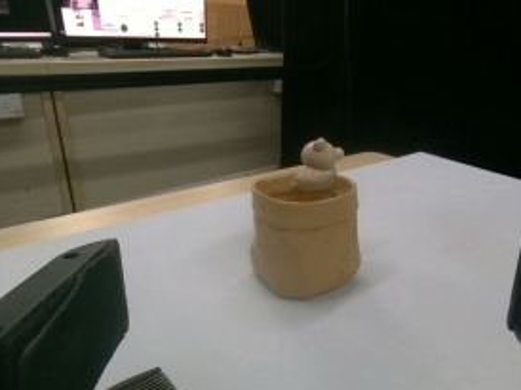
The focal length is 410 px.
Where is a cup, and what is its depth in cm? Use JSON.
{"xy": [305, 236], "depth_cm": 27.4}
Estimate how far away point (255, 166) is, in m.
1.852
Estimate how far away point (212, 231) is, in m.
0.393
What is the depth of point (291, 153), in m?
1.462
